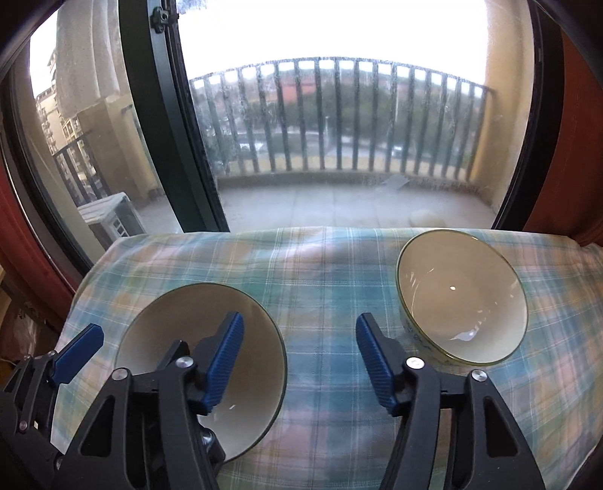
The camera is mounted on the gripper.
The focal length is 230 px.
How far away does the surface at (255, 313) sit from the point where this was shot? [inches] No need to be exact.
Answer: around 6 inches
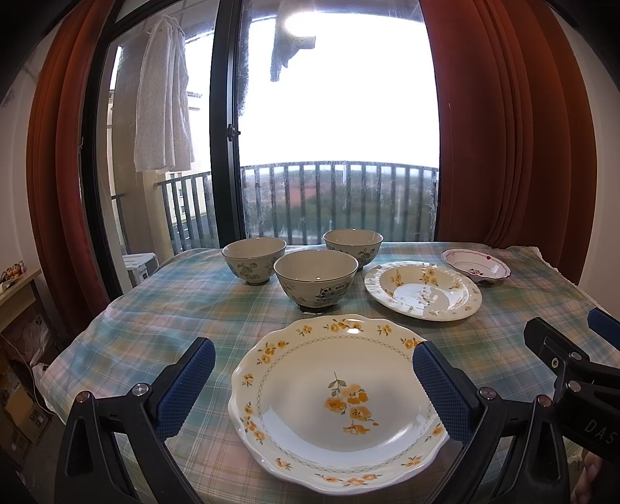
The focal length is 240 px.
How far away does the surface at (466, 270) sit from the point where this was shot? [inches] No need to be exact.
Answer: around 18 inches
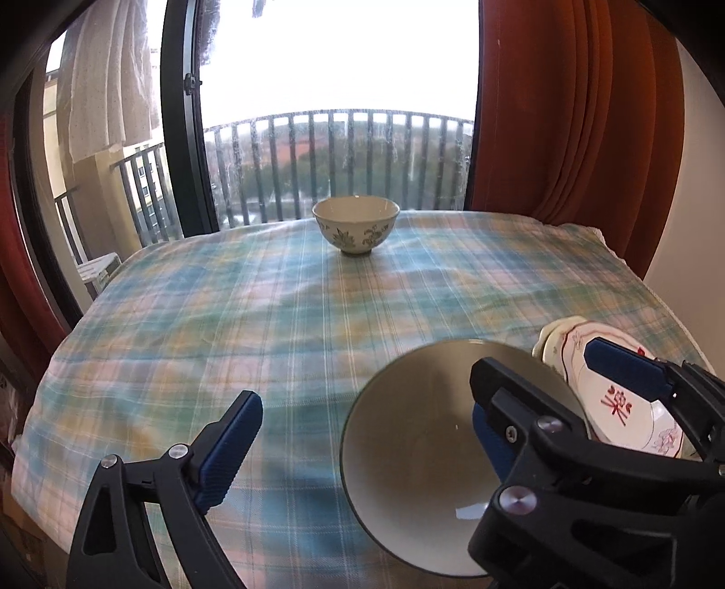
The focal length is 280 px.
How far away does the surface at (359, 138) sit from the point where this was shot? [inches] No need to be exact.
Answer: around 23 inches
